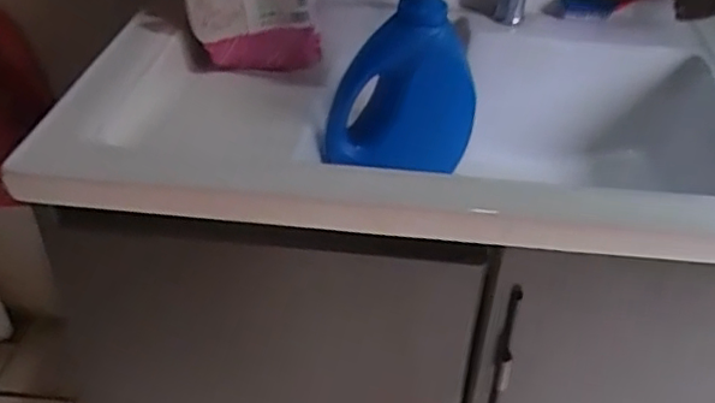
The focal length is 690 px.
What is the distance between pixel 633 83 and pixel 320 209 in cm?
53.0

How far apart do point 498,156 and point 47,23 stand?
68.5cm

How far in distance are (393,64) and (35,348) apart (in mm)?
1097

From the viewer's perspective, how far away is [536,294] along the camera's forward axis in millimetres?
711

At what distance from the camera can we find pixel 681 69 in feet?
2.868

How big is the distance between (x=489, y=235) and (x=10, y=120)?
2.626 feet

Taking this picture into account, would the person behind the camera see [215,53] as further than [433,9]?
Yes

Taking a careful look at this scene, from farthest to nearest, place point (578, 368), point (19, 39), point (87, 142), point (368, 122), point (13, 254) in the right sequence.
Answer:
1. point (13, 254)
2. point (19, 39)
3. point (368, 122)
4. point (578, 368)
5. point (87, 142)

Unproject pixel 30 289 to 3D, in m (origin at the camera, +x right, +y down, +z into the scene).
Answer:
(-0.653, 0.174, 1.414)

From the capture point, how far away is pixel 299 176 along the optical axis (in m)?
0.674

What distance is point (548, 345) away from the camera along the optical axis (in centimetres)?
76.1

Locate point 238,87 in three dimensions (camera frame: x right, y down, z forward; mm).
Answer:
(-156, -150, 907)

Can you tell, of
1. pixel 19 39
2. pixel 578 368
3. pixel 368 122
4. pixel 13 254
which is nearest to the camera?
pixel 578 368

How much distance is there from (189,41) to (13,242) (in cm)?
61.0

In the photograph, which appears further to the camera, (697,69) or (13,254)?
(13,254)

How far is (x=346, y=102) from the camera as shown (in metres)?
0.819

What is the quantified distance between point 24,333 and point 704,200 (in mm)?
1377

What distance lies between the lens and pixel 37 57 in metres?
1.046

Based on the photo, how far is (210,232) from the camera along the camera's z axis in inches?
26.95

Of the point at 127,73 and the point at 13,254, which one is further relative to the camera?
the point at 13,254

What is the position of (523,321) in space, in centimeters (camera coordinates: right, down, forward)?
(17.5, 12.6, 73.6)

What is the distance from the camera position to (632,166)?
951mm

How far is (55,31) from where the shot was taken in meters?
1.009
